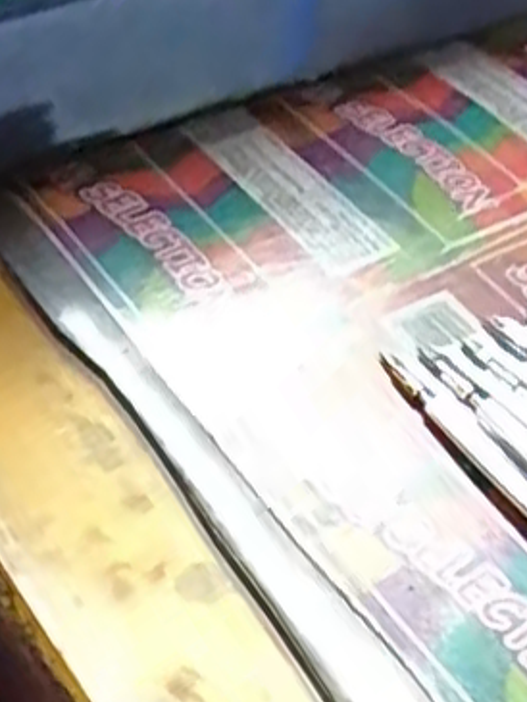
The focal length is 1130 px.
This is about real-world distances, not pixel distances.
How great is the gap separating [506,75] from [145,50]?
15.9cm

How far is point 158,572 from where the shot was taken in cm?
29.7

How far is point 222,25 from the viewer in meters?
0.415

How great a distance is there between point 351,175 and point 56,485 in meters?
0.173

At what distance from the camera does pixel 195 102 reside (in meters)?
0.436

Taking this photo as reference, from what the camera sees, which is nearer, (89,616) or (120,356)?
(89,616)

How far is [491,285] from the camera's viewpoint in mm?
388

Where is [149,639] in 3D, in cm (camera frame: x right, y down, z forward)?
(-2.9, 7.3, 28.1)

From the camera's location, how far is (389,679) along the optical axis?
27.2 cm

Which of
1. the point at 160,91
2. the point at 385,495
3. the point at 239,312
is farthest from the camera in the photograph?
the point at 160,91

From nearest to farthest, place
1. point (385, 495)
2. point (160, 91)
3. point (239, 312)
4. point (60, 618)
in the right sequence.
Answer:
point (60, 618) → point (385, 495) → point (239, 312) → point (160, 91)

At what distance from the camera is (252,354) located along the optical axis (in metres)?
0.354

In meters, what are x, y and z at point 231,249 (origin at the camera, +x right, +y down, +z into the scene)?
(-0.011, -0.035, 0.395)

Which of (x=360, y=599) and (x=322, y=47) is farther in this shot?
(x=322, y=47)

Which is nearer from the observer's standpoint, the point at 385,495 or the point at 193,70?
the point at 385,495

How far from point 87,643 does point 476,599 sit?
10.2 centimetres

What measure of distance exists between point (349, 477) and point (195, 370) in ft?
0.192

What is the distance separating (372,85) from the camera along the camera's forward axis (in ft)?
1.530

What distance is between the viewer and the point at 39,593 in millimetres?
288

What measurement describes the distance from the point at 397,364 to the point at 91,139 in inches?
5.82

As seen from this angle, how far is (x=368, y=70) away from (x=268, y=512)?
9.04 inches

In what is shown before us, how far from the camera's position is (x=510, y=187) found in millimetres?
427

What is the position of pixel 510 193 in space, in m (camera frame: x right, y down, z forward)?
(0.091, -0.057, 0.425)
